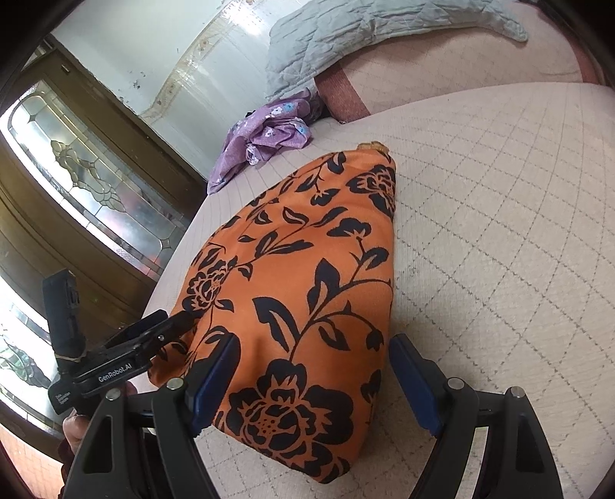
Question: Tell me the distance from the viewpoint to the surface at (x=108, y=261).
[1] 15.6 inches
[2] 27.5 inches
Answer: 2

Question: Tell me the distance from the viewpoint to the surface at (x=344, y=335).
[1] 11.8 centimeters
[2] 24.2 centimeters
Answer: 1

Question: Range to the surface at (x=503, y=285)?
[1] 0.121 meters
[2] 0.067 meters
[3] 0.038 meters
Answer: 1

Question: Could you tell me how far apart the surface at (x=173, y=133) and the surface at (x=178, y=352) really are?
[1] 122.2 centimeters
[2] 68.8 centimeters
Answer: 1

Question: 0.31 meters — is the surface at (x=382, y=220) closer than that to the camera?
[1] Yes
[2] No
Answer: 1

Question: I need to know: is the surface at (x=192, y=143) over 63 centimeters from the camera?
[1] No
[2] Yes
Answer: 2

